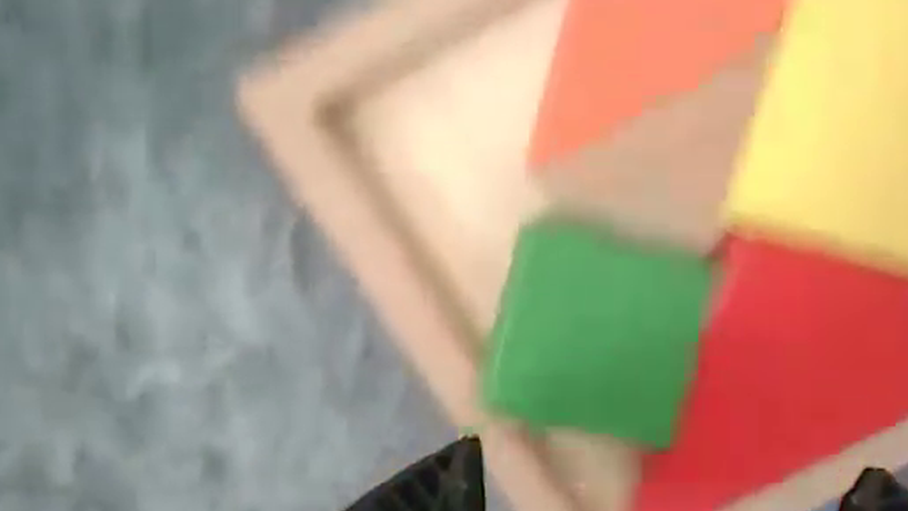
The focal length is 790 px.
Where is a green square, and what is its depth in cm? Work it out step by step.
Pixel: (591, 333)
Opposite edges: (499, 306), (695, 364)
Size in pixels = √((695 - 499)² + (364 - 306)²) = 204 px
Actual size ≈ 3.7 cm
Depth = focal length · actual size / size in pixels = 790 · 3.7 / 204 = 14.3 cm
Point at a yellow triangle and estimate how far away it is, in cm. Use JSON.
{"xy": [900, 115], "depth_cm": 13.7}
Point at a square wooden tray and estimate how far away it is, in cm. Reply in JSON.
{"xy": [432, 321], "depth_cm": 14.5}
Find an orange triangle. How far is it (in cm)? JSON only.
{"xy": [670, 25], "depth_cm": 13.3}
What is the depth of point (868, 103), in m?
0.137
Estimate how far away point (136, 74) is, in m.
0.139
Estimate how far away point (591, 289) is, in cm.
14.1
